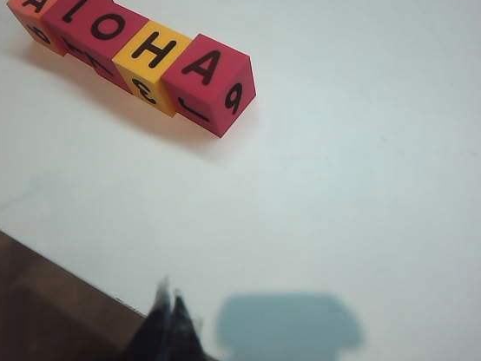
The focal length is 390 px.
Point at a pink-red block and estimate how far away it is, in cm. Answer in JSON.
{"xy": [92, 24], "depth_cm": 34.8}
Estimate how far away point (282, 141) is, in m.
0.314
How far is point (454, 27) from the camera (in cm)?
33.1
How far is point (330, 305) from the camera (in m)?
0.253
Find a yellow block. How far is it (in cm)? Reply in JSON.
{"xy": [152, 50], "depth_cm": 31.9}
